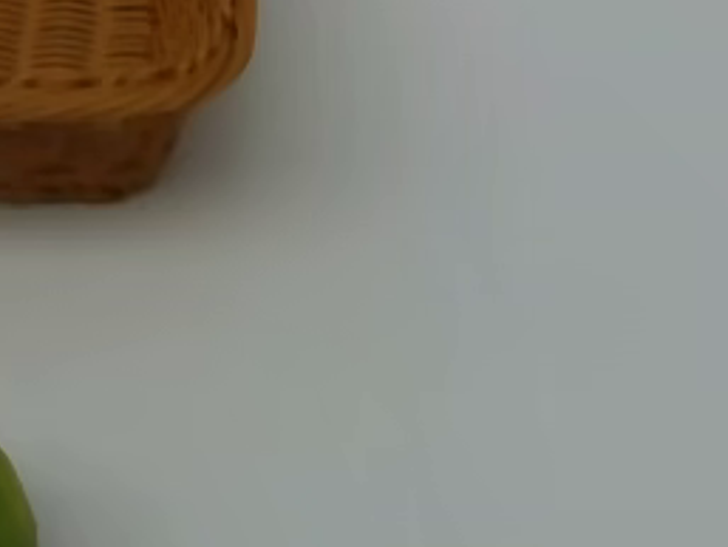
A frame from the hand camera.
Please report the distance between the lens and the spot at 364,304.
53 cm.

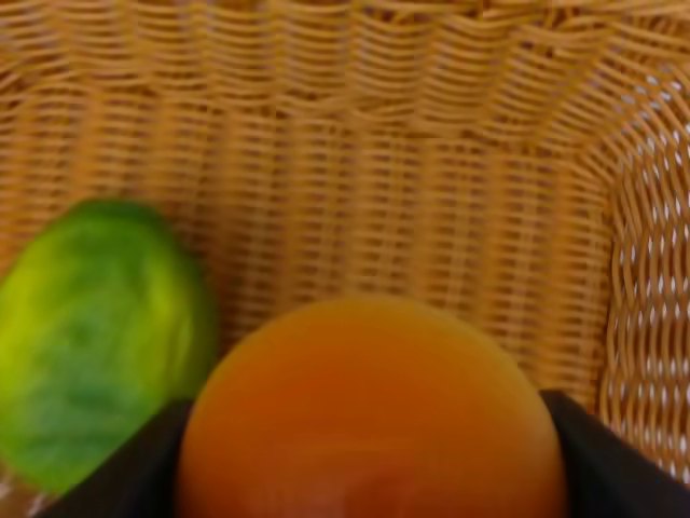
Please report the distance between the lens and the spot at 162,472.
10 cm.

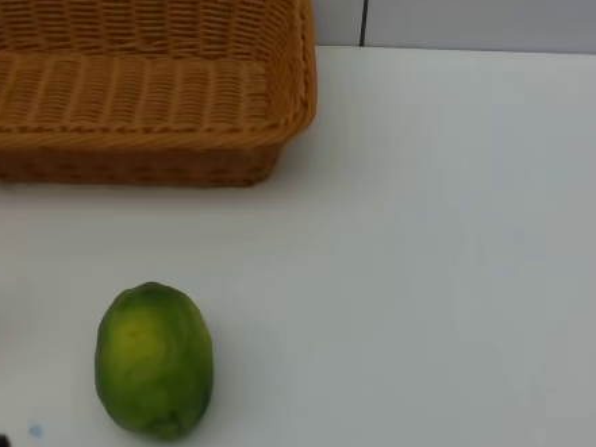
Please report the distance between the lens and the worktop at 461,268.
51 cm.

